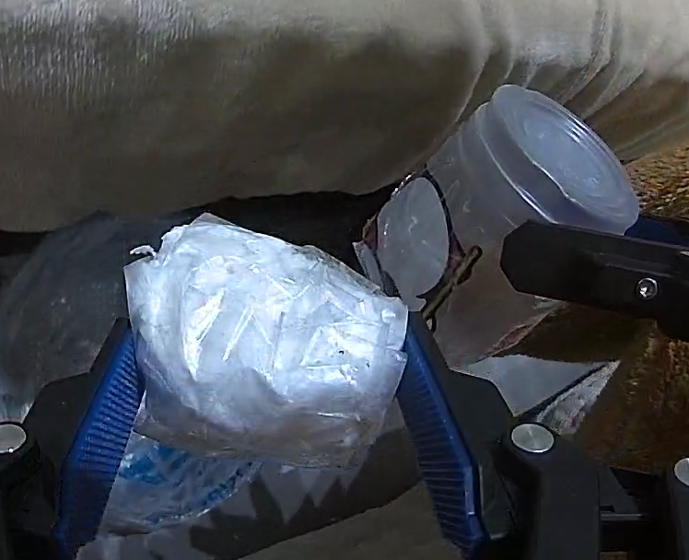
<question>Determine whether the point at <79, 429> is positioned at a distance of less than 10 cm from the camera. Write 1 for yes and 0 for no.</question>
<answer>1</answer>
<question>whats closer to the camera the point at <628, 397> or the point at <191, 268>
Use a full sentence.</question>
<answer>The point at <628, 397> and the point at <191, 268> differ in depth, and the closer of them is the point at <191, 268>.</answer>
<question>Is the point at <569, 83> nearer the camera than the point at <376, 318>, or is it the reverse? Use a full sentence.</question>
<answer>Of the point at <569, 83> and the point at <376, 318>, nearest the camera position is the point at <376, 318>.</answer>
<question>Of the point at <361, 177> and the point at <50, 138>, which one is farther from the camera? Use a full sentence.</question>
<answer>Between the point at <50, 138> and the point at <361, 177>, the more distant from the lens is the point at <361, 177>.</answer>
